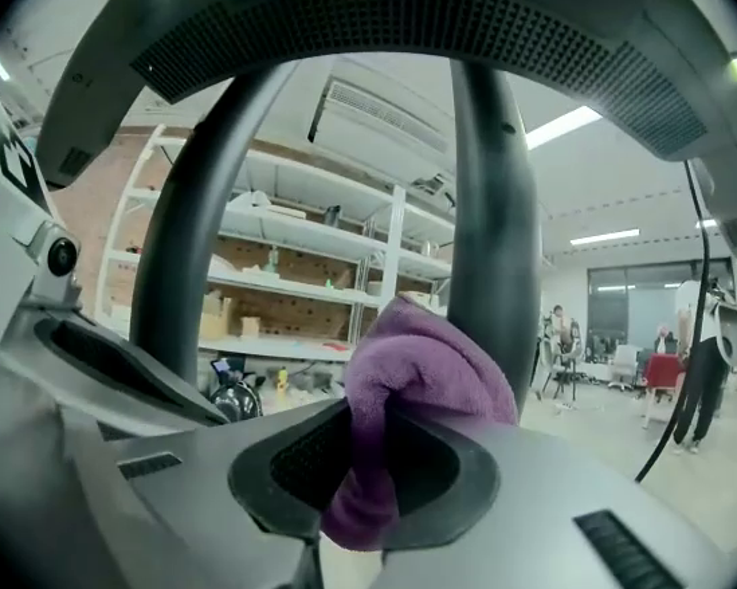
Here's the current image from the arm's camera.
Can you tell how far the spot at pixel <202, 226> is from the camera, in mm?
Around 114 mm
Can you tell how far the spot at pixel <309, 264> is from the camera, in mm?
Around 1963 mm
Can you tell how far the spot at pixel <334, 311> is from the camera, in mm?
Around 2052 mm
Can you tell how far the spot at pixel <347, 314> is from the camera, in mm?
Around 2105 mm
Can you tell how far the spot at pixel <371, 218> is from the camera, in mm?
Around 2059 mm
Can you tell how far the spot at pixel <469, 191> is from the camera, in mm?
Around 107 mm
